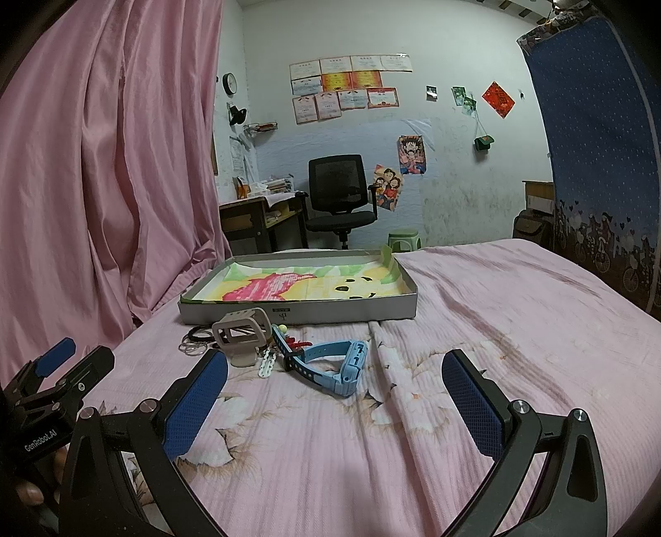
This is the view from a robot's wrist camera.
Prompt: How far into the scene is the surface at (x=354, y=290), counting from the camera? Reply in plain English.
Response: I'd estimate 413 millimetres.

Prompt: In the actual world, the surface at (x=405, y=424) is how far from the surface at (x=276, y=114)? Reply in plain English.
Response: Roughly 2414 millimetres.

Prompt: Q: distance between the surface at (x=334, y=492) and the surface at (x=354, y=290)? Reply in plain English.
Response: 321 millimetres or so.

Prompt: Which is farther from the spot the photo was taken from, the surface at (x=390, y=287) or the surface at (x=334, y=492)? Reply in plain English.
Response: That's the surface at (x=390, y=287).

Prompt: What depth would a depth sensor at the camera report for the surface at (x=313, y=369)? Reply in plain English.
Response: Estimated at 217 millimetres.

